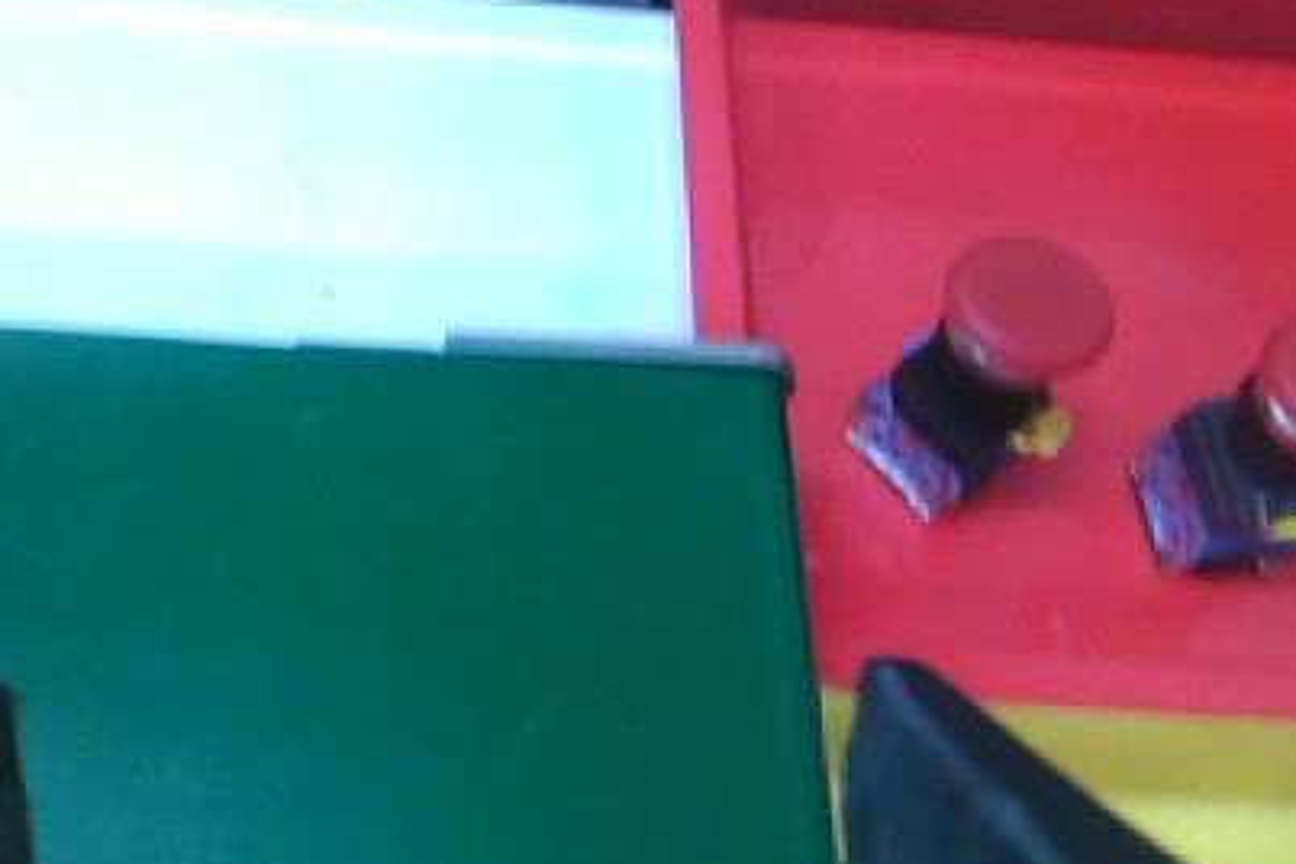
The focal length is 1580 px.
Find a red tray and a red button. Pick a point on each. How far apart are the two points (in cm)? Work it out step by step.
Red tray: at (1236, 124), depth ≈ 49.3 cm
Red button: at (1030, 307), depth ≈ 35.7 cm
Difference across the image ≈ 12.9 cm
Depth difference = 49.3 − 35.7 = 13.6 cm
Straight-line distance = √(difference across the image² + depth difference²) = √(12.9² + 13.6²) = 18.7 cm
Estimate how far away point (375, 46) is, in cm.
48.1
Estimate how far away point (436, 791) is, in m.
0.30
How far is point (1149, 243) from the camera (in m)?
0.47
